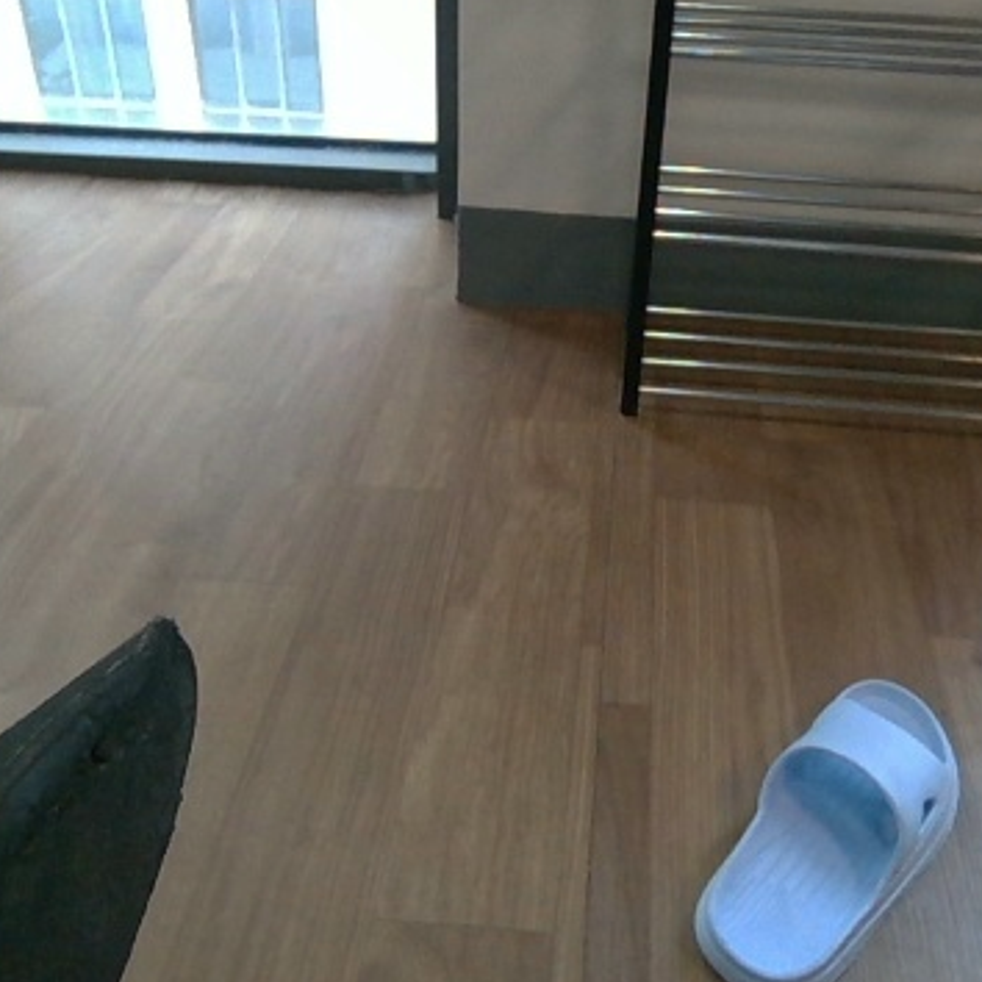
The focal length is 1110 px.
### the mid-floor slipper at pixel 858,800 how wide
9.3cm wide.

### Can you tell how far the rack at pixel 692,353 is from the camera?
Maybe 120.7cm.

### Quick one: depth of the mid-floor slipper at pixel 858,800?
It's roughly 65.9cm from the lens.

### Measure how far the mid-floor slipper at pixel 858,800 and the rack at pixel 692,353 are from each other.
Estimated: 62.6cm.

